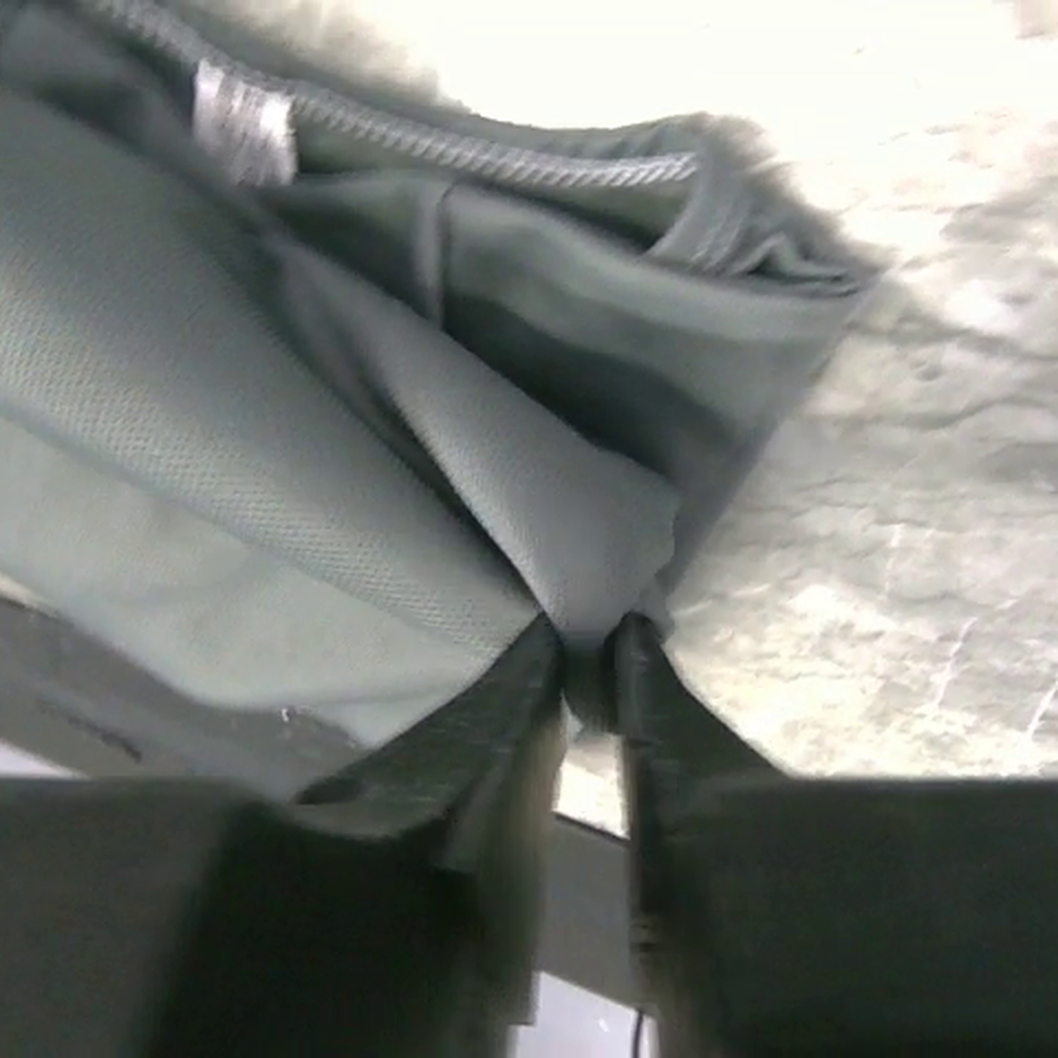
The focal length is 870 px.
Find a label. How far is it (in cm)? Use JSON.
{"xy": [243, 126], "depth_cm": 18.2}
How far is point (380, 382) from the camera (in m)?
0.156
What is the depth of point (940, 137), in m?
0.140
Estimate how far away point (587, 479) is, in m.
0.153
